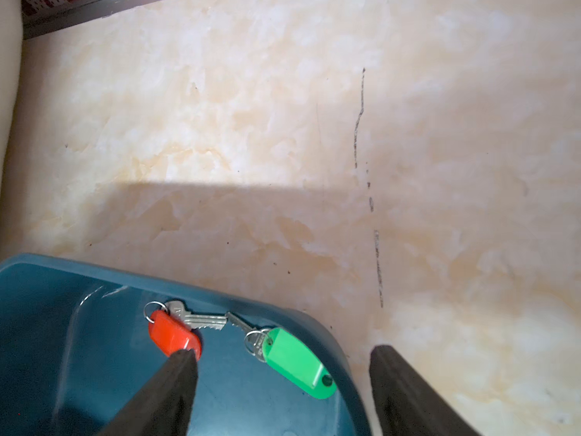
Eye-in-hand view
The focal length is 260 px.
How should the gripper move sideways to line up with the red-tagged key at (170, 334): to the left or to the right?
left
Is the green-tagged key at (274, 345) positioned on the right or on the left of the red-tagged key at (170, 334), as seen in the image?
right
